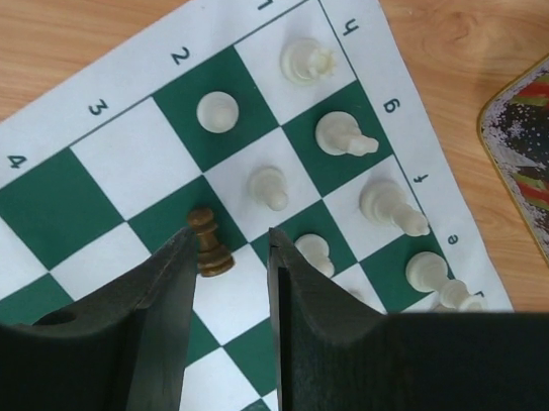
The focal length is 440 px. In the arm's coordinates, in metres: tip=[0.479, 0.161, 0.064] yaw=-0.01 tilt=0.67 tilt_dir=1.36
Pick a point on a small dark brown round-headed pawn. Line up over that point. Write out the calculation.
Small dark brown round-headed pawn: pixel (215, 255)
Where the gripper would land: (220, 209)
Offset right in the image ≈ -0.003 m
Offset up in the image ≈ -0.019 m
Image right, in the arm's axes = (cos(yaw), sin(yaw)) = (cos(-0.01), sin(-0.01)) = (1.000, -0.010)
Image up, in the arm's axes = (-sin(yaw), cos(yaw)) = (0.010, 1.000)
Move = offset right × image right + offset up × image up = -0.003 × (1.000, -0.010) + (-0.019) × (0.010, 1.000) = (-0.003, -0.019) m
New position = tip + move = (0.479, 0.161) + (-0.003, -0.019) = (0.476, 0.142) m
Distance to move = √((-0.003)² + (-0.019)²) = 0.019 m
Lined up before the move (within 0.02 m)? 0.019 < 0.02, so yes
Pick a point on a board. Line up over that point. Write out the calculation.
Board: pixel (52, 203)
Where the gripper would land: (220, 209)
Offset right in the image ≈ -0.067 m
Offset up in the image ≈ 0.004 m
Image right, in the arm's axes = (cos(yaw), sin(yaw)) = (cos(-0.01), sin(-0.01)) = (1.000, -0.010)
Image up, in the arm's axes = (-sin(yaw), cos(yaw)) = (0.010, 1.000)
Move = offset right × image right + offset up × image up = -0.067 × (1.000, -0.010) + 0.004 × (0.010, 1.000) = (-0.067, 0.005) m
New position = tip + move = (0.479, 0.161) + (-0.067, 0.005) = (0.412, 0.166) m
Distance to move = √((-0.067)² + 0.005²) = 0.067 m
Lined up before the move (within 0.02 m)? 0.067 ≥ 0.02, so no
